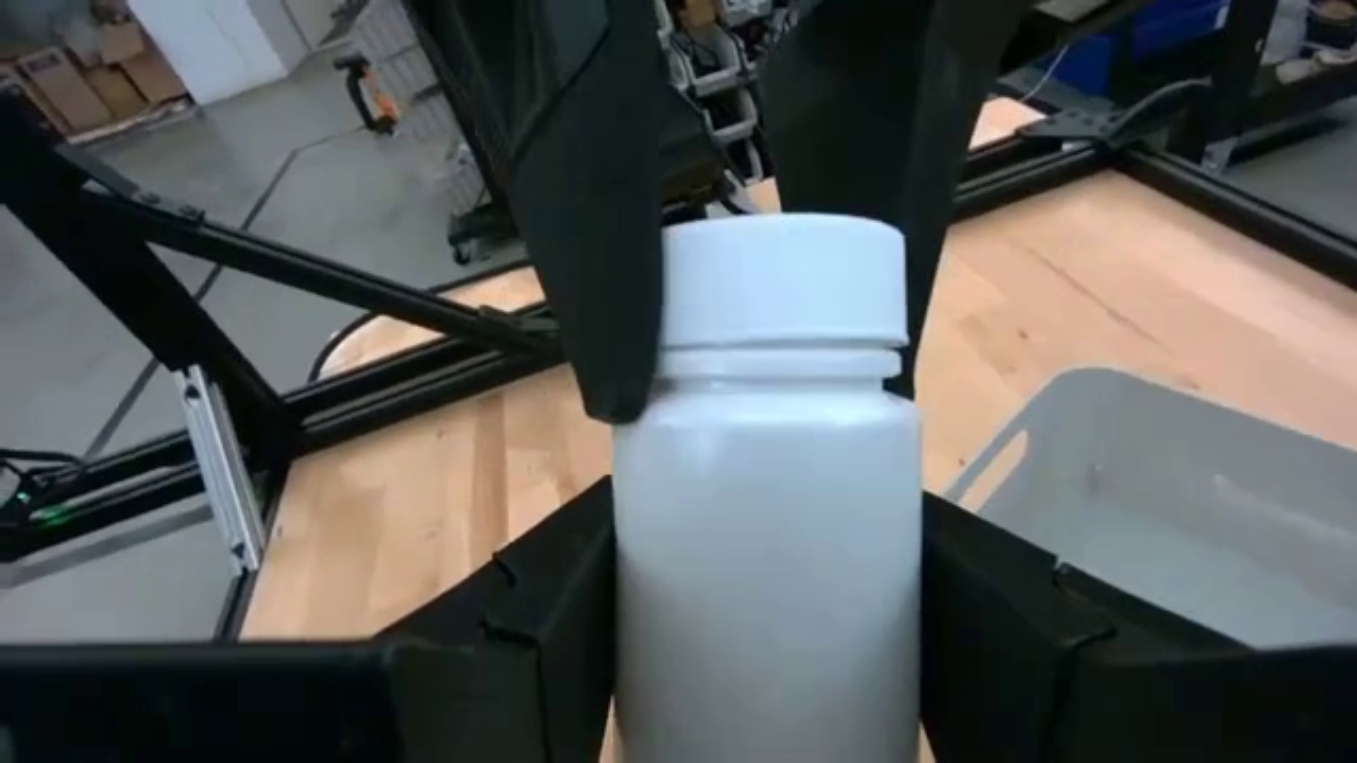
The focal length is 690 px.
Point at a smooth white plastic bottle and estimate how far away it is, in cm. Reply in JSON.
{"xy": [766, 458], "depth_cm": 7.4}
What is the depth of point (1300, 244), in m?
0.440
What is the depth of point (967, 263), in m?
0.529
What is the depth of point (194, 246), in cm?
44.6
